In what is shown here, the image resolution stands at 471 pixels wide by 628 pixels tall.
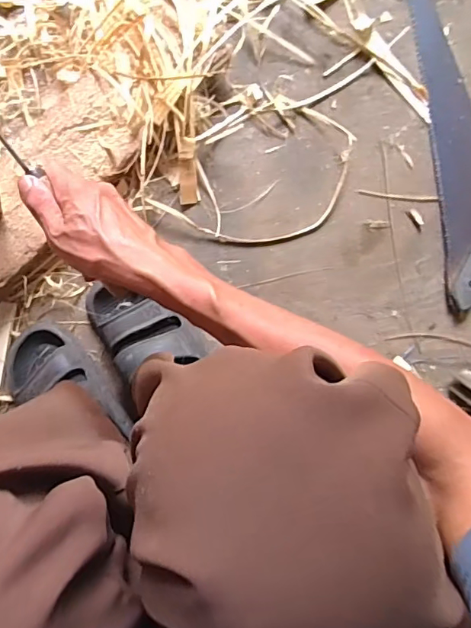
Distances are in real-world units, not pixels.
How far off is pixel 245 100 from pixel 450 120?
26.6cm

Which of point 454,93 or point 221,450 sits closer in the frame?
point 221,450

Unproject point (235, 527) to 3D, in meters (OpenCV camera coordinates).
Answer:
(-0.002, 0.064, 0.157)

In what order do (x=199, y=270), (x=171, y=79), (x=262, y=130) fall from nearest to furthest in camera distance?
1. (x=199, y=270)
2. (x=171, y=79)
3. (x=262, y=130)

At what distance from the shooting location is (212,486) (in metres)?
0.162

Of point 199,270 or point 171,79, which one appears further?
point 171,79

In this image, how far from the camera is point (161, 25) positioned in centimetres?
59.9

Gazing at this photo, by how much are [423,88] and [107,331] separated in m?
0.514

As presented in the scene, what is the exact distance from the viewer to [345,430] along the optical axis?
0.168 metres

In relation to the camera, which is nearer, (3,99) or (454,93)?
(3,99)

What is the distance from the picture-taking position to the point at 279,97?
668 millimetres

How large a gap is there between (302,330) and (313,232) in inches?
13.92

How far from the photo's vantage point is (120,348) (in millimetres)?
592

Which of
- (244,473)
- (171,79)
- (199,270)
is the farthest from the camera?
(171,79)

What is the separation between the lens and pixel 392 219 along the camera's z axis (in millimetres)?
692

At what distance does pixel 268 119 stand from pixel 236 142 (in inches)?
2.08

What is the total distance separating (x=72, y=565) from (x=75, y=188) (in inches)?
10.78

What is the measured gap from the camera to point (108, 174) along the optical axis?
0.593m

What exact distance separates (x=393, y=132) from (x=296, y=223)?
0.581 ft

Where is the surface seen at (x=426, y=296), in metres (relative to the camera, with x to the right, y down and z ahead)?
(0.234, -0.025, 0.695)

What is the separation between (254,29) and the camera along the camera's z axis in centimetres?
65.8

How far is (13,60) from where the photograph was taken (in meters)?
0.604

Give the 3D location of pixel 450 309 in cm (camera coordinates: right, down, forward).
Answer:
(26.2, -0.9, 69.7)
